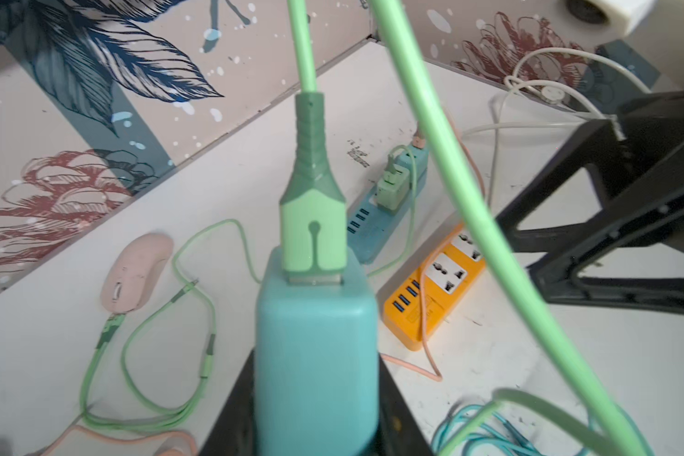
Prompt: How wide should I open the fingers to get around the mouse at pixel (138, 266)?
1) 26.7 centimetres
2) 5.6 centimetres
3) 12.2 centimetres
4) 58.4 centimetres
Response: 2

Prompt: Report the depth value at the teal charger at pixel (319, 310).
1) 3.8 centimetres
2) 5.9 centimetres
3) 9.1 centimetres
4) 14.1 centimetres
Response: 2

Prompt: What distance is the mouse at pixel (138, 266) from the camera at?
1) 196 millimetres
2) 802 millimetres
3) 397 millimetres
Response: 3

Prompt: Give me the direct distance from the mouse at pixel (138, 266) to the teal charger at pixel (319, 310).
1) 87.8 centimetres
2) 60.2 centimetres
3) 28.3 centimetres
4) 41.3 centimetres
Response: 4

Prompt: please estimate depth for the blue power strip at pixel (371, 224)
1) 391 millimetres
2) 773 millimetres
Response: 1

